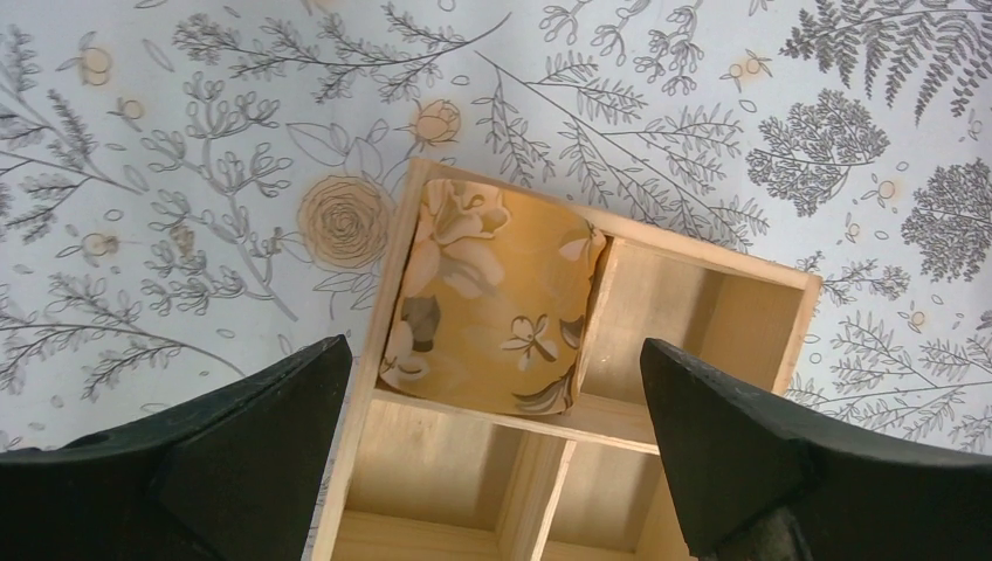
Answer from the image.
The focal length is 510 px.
- In the left-right direction, how far is the floral cloth at (504, 251) from the fingers? (in centimeters) Tell me briefly.
- About 0.4cm to the right.
- What distance is the floral cloth at (504, 251) from the camera at? (in centimeters) Tell me briefly.
- Looks like 14.7cm.
